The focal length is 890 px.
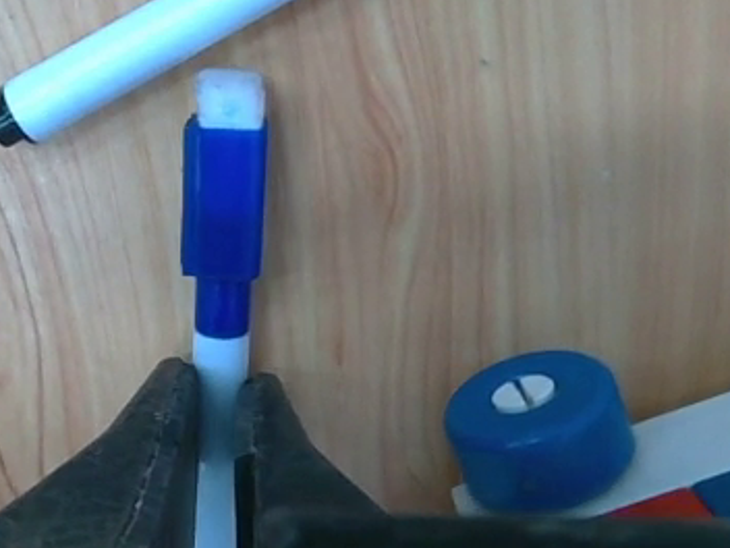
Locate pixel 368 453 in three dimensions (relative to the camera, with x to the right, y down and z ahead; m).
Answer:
(0.000, 0.031, 0.157)

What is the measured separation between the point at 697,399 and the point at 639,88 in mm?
55

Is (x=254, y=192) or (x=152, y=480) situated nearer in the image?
(x=152, y=480)

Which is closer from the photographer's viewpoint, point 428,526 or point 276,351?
point 428,526

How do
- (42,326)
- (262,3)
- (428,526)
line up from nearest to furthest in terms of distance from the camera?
(428,526), (262,3), (42,326)

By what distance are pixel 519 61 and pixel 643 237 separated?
1.41 inches

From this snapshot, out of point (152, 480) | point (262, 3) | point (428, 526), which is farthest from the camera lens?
point (262, 3)

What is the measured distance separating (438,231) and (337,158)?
0.020 meters

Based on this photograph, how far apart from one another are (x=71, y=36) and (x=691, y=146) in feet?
0.320

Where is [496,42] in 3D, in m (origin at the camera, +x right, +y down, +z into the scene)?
(0.019, -0.035, 0.138)

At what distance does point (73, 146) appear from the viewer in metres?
0.135

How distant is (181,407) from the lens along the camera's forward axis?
0.403 ft

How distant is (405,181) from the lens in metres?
0.143

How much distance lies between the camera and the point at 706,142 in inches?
5.75

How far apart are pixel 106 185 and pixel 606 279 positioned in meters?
0.082

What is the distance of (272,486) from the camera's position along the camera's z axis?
9.2 cm

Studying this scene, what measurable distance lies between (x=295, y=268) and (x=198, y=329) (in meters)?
0.019

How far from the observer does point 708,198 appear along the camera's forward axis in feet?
0.489

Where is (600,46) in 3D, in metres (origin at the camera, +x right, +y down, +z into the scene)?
(0.035, -0.034, 0.140)

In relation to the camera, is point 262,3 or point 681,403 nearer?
point 262,3

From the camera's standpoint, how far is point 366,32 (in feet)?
0.442

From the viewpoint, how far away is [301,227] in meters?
0.143

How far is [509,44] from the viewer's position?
0.138 meters
